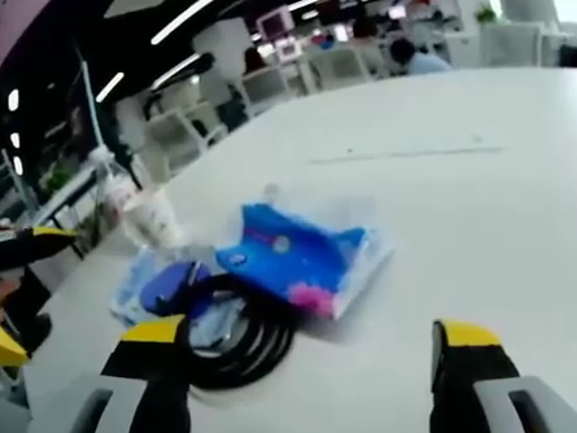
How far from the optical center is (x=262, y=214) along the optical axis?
9.81 inches

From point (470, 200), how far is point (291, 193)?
0.229m

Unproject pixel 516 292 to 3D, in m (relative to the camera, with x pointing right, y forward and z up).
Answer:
(0.156, 0.137, -0.056)

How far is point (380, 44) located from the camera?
6.423ft

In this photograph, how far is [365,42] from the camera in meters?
1.871

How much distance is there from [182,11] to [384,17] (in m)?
3.878

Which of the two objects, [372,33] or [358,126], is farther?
[372,33]

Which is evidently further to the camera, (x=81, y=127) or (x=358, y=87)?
(x=358, y=87)

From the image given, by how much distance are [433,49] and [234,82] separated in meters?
2.494

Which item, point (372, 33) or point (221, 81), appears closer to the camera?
point (372, 33)

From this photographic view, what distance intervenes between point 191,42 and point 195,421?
594.7 centimetres

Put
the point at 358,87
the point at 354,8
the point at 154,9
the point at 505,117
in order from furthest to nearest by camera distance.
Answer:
the point at 154,9, the point at 354,8, the point at 358,87, the point at 505,117

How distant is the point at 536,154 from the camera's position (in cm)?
23.0

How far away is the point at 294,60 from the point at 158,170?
217.8 centimetres

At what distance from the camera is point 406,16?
3976 millimetres

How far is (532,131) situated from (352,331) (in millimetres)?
380

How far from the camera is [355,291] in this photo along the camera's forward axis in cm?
18.0

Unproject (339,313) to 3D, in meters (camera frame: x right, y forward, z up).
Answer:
(0.032, 0.168, -0.062)

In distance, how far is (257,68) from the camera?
2.727 meters

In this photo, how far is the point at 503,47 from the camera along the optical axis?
3.148 ft

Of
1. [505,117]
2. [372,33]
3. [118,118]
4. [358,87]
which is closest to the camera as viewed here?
[505,117]

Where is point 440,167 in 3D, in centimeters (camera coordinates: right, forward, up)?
(18.2, 29.2, 5.7)

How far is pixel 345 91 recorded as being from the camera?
33.62 inches
